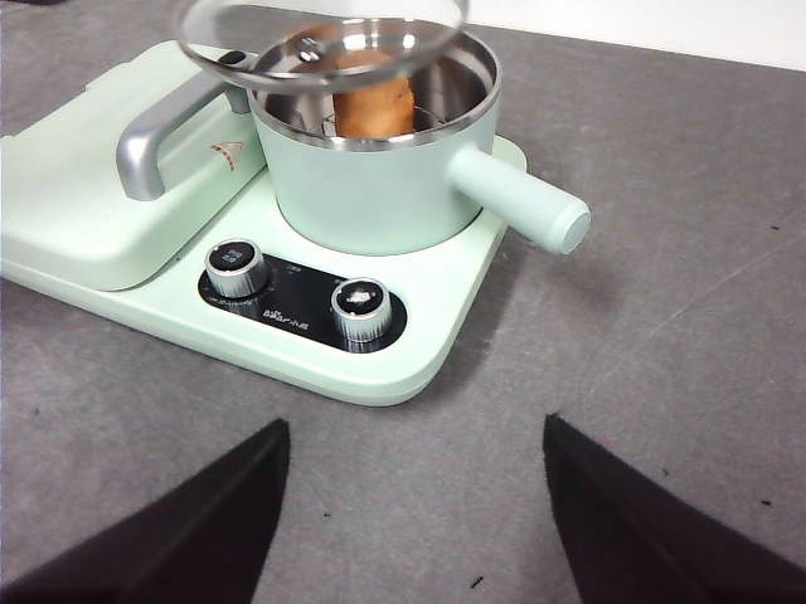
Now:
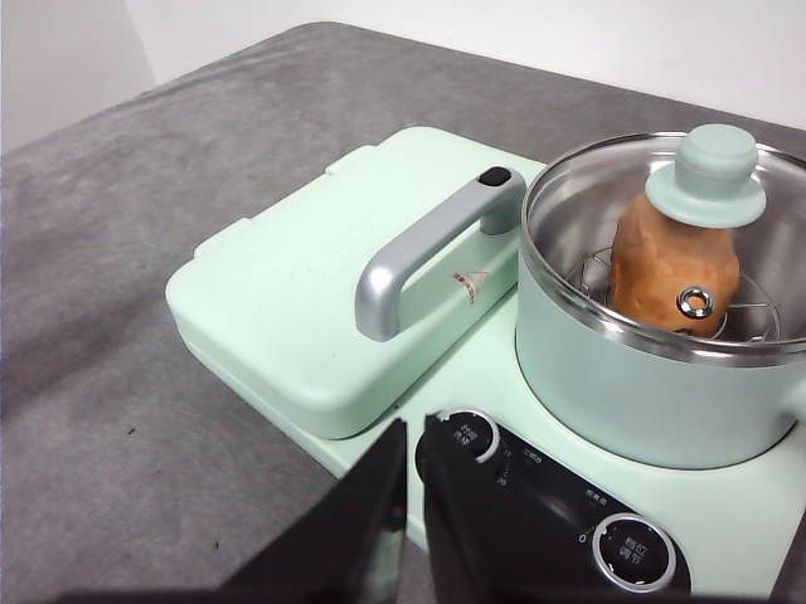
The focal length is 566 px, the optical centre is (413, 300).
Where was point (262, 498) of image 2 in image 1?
[74, 370]
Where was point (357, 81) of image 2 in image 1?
[116, 21]
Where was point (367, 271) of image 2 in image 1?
[121, 140]
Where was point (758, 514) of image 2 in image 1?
[454, 268]
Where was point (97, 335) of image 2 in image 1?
out of view
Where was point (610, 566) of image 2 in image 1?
[345, 310]
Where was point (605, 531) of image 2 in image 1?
[340, 291]
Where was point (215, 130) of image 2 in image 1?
out of view
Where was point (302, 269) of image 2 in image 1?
[70, 163]
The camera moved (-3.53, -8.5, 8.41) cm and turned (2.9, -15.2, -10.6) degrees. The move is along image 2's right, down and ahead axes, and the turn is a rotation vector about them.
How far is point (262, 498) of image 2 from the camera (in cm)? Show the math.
In image 1: (74, 370)
Lens distortion: small
With the camera's turn undone = (74, 370) rotated by (-2.9, 15.2, 10.6) degrees = (244, 346)
Parallax in y = 346 − 498 = -152 px
Pixels from centre = 346 − 300 = 46 px
Depth = (focal length × move down − pixels from centre × move ahead) / parallax = (566 × (-8.5) − 46 × 8.41) / (-152) = (-4811 − 386.86) / (-152) = -5197.86 / (-152) = 34.2 cm
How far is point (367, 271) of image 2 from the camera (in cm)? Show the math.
In image 1: (121, 140)
Lens distortion: small
With the camera's turn undone = (121, 140) rotated by (-2.9, 15.2, 10.6) degrees = (321, 150)
Parallax in y = 150 − 271 = -121 px
Pixels from centre = 150 − 300 = -150 px
Depth = (focal length × move down − pixels from centre × move ahead) / parallax = (566 × (-8.5) − (-150) × 8.41) / (-121) = (-4811 − (-1261.5)) / (-121) = -3549.5 / (-121) = 29.3 cm
